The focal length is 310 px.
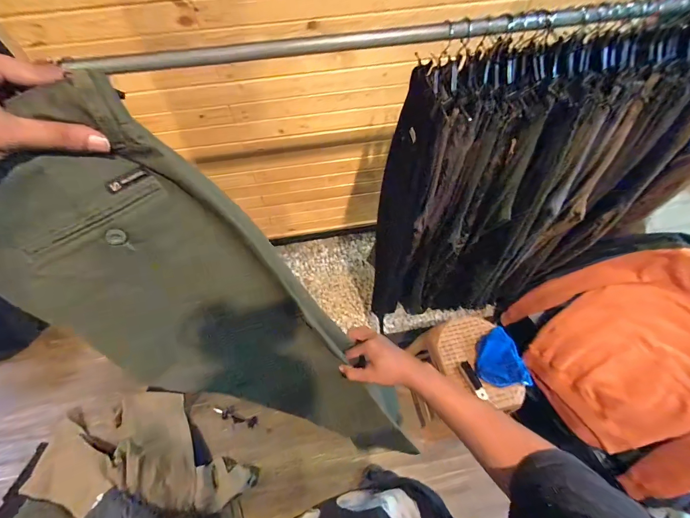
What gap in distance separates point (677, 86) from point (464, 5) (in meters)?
0.536

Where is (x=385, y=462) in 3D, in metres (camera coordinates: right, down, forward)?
(0.172, 0.856, 1.297)

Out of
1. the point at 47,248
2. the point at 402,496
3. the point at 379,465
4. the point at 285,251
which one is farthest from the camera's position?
the point at 285,251

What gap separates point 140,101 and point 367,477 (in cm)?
154.6

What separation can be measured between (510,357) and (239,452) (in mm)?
1136

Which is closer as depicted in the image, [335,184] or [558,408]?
[558,408]

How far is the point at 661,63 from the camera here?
695mm

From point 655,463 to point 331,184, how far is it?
4.897 ft

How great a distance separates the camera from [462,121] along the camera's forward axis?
662 mm

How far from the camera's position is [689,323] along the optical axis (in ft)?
2.927

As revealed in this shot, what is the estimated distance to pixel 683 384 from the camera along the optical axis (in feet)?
2.871

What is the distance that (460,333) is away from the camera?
1095mm

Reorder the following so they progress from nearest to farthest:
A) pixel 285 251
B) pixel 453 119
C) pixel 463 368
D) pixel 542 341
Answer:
pixel 453 119 < pixel 463 368 < pixel 542 341 < pixel 285 251

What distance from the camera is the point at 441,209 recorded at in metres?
0.856

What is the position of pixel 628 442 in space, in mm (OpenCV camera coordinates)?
(843, 546, 914)

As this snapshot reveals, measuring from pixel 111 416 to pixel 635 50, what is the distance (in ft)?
7.041

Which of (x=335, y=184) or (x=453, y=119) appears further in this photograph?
(x=335, y=184)

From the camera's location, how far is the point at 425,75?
0.698 meters

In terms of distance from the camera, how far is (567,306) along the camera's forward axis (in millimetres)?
1166

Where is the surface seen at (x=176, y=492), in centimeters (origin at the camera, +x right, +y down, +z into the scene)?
(-64.3, 89.3, 117.6)

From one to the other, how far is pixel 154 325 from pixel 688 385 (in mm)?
1328

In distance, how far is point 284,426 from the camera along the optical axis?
1.340 metres

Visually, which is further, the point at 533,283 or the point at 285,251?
the point at 285,251
